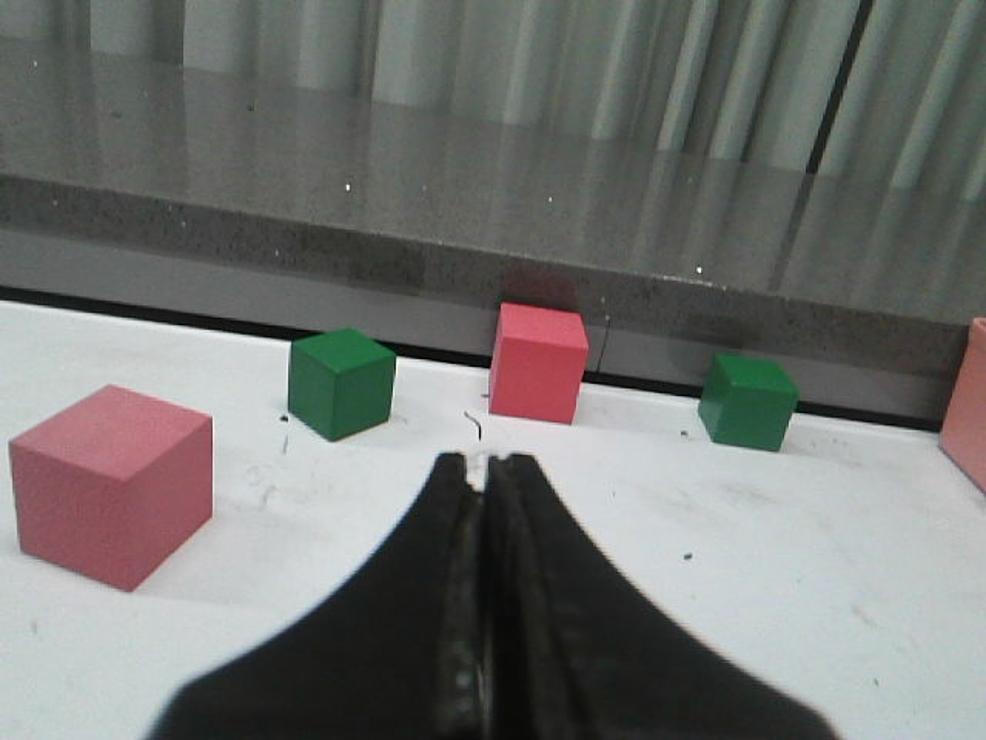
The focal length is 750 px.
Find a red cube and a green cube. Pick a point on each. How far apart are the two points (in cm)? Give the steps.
Red cube: pixel (111, 474), depth ≈ 31.2 cm
Green cube: pixel (341, 373), depth ≈ 44.5 cm
Difference across the image ≈ 7.5 cm
Depth difference = 44.5 - 31.2 = 13.3 cm
Straight-line distance = √(difference across the image² + depth difference²) = √(7.5² + 13.3²) = 15.3 cm
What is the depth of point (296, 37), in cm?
108.8
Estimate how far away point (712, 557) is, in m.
0.419
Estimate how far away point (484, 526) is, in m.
0.114
